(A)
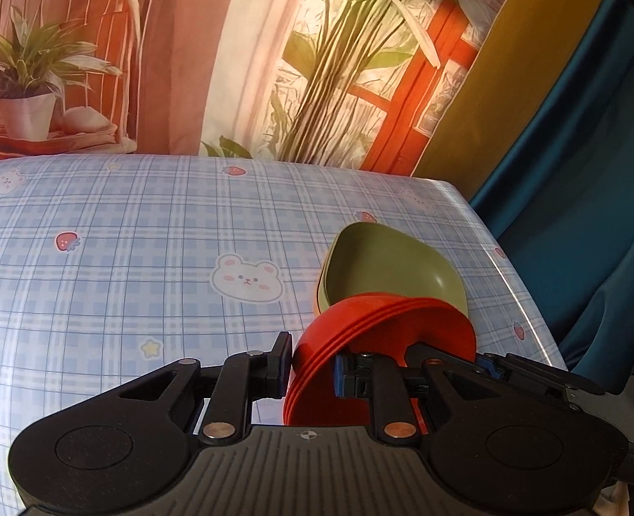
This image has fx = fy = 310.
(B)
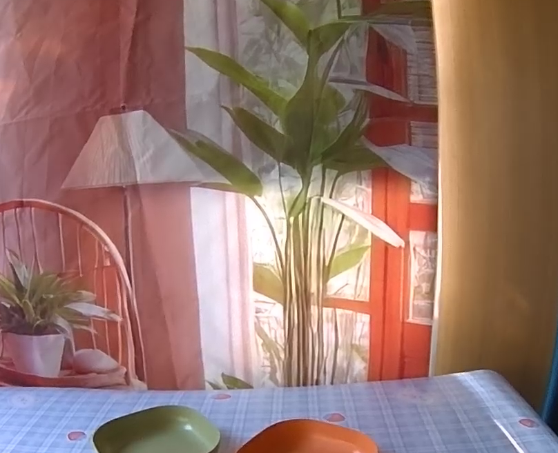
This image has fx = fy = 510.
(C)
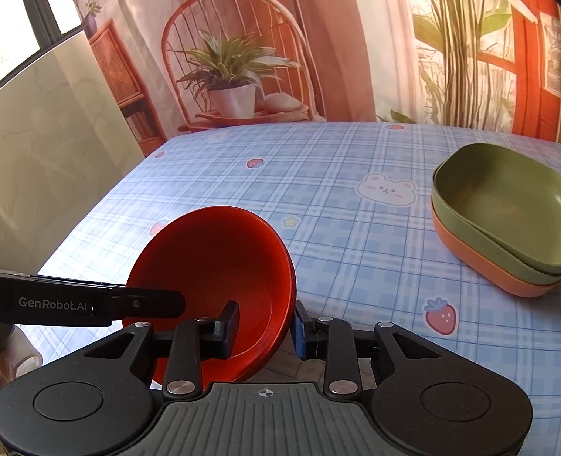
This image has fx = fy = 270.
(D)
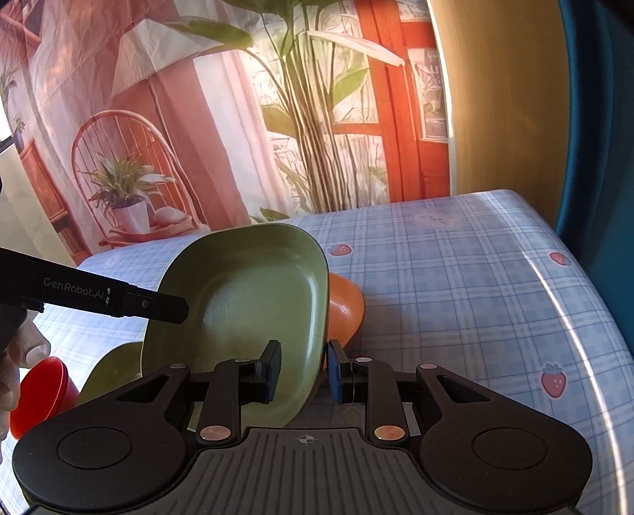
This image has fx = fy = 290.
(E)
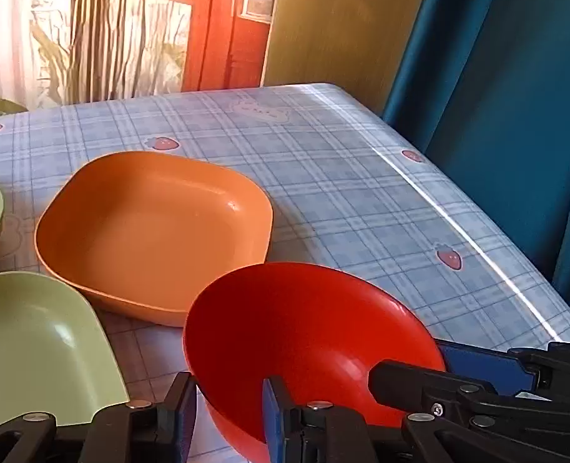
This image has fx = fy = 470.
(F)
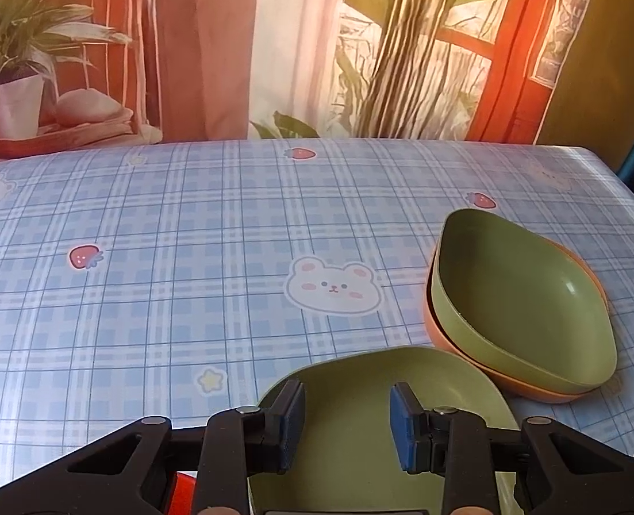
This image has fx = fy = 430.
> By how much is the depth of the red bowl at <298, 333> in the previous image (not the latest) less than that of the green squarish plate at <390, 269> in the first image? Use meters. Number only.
0.099
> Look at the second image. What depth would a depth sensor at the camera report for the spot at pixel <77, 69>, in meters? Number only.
0.807
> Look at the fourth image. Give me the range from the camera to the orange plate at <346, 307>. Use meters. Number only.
0.258
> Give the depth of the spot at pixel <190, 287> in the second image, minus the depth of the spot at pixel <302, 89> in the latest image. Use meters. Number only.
0.362
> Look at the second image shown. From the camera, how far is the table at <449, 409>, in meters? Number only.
0.672
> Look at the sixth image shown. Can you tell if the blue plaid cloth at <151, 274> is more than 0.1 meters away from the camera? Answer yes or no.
Yes.
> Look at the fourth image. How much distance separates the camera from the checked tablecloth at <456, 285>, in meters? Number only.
0.266
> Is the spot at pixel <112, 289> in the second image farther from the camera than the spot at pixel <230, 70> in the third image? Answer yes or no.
Yes.
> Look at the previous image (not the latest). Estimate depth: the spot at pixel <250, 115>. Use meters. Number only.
0.500
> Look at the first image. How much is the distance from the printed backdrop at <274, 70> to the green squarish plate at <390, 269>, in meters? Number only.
0.323
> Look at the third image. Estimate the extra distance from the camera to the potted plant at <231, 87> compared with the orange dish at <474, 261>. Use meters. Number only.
0.423
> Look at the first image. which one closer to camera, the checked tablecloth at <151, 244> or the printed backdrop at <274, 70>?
checked tablecloth
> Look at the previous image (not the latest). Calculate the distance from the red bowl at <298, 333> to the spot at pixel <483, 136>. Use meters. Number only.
0.371
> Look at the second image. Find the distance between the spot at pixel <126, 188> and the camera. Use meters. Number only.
0.830
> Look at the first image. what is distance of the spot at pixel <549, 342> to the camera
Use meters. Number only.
0.370
